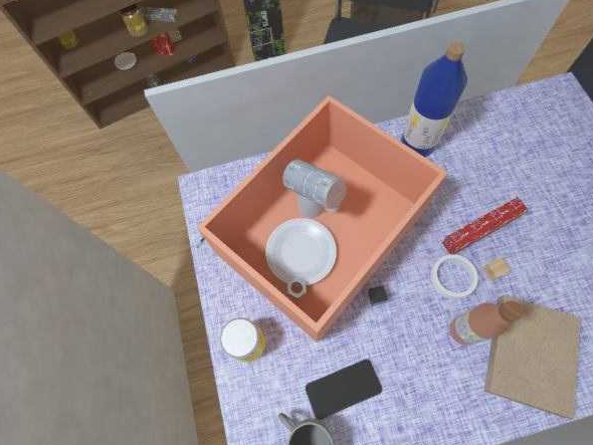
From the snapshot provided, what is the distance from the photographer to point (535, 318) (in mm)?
832

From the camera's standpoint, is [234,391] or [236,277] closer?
[234,391]

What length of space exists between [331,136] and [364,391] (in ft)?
1.88

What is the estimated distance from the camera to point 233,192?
817mm

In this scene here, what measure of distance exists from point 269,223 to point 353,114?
1.017 ft

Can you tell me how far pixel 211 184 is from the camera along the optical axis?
1019 millimetres

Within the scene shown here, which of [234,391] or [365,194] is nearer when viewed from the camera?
[234,391]

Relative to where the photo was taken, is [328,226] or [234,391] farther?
[328,226]

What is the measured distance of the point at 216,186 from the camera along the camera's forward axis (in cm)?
101.6

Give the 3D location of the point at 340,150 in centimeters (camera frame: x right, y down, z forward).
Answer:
(10.8, -17.9, 102.4)

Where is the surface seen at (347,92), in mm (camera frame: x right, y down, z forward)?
(142, -363, 1155)

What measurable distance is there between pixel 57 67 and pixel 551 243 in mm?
2057

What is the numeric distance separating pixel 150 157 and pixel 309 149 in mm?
1435

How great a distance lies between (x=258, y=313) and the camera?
2.938 feet

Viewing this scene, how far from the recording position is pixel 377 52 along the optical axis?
3.418ft

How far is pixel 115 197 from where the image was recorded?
2074 mm

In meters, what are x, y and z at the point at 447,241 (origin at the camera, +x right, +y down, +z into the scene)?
(0.329, 0.041, 0.904)

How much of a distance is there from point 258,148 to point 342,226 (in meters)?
0.46

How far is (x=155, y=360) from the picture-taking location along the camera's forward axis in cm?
142.6

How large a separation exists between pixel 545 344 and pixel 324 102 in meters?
0.66

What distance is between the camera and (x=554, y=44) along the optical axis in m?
2.30
